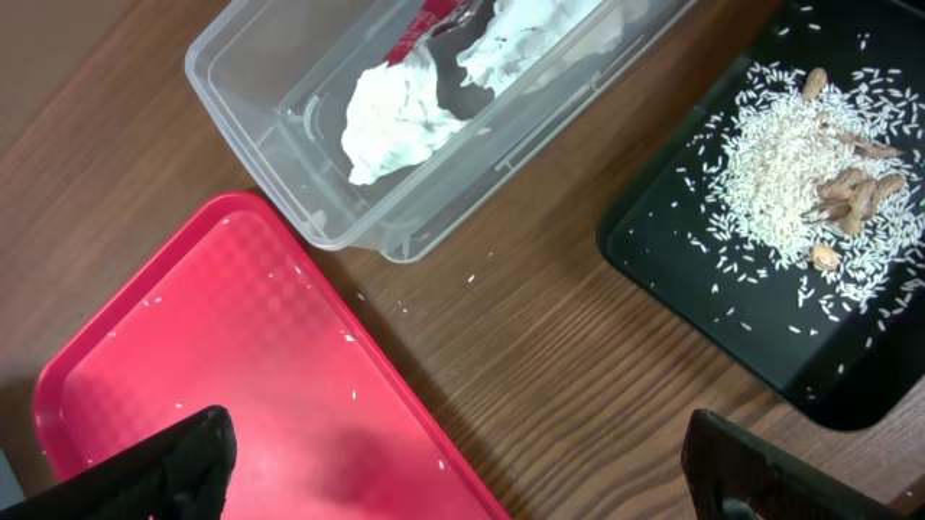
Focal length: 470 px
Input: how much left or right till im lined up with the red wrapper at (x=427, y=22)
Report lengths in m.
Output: 0.024 meters to the left
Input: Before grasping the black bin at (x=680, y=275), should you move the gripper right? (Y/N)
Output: Y
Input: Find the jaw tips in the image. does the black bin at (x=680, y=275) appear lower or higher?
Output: higher
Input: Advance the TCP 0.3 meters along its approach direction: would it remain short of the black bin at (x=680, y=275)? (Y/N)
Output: N
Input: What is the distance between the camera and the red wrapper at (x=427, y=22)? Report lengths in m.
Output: approx. 0.331 meters
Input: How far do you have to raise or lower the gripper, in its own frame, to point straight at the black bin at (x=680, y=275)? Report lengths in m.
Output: 0.072 meters down
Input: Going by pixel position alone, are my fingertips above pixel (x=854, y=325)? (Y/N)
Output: N
